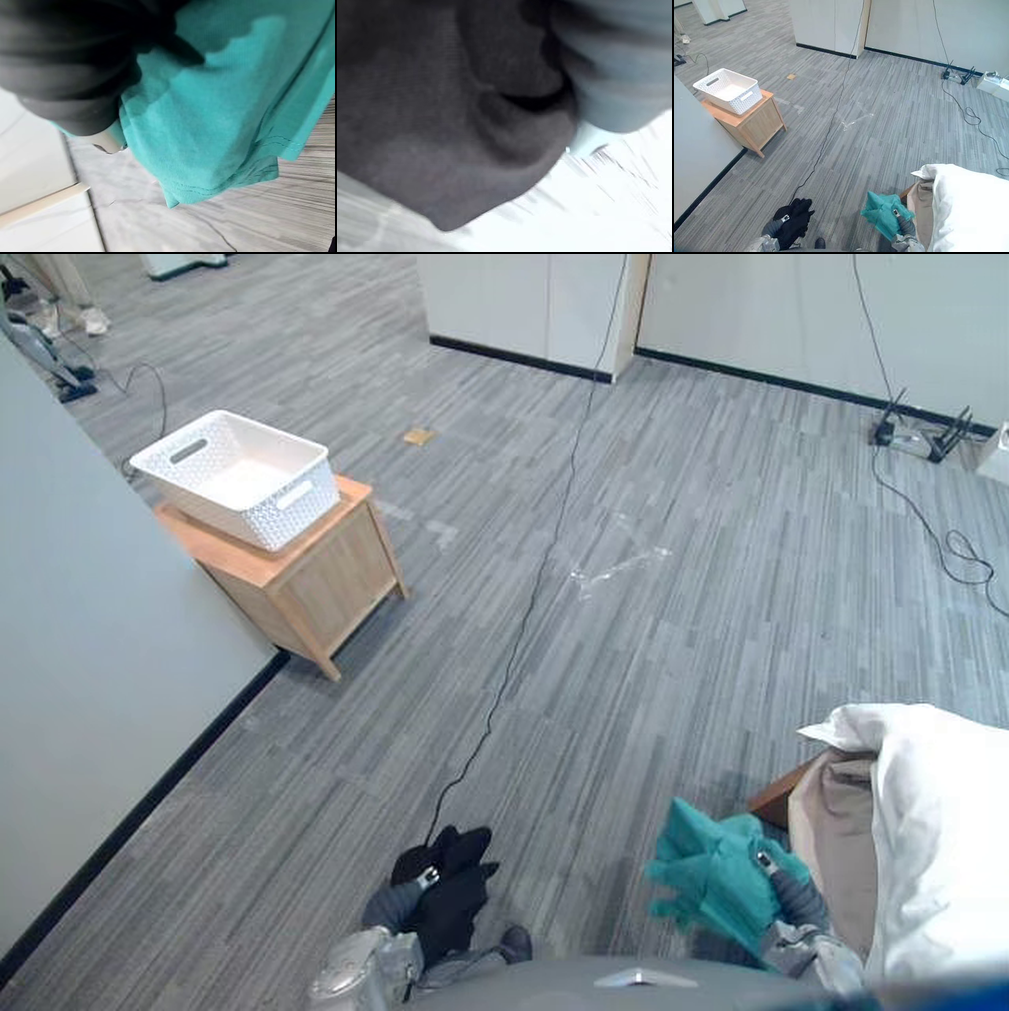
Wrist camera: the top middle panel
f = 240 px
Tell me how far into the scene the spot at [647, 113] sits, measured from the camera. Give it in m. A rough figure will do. 0.08 m
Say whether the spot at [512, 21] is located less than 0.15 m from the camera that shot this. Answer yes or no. yes
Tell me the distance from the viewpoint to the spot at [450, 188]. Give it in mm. 75 mm
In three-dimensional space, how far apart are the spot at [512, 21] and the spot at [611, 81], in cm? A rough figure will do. 4 cm
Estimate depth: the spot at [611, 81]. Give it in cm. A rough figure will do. 7 cm
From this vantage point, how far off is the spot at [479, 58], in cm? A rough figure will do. 7 cm
